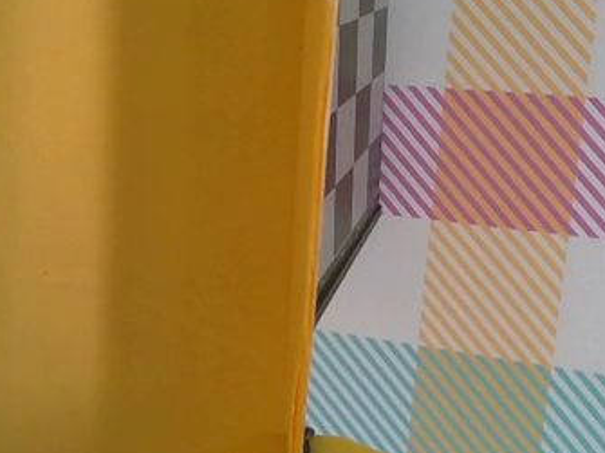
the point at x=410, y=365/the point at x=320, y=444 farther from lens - the point at x=410, y=365
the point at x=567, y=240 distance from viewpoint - 0.456 m
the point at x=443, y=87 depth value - 0.464 m
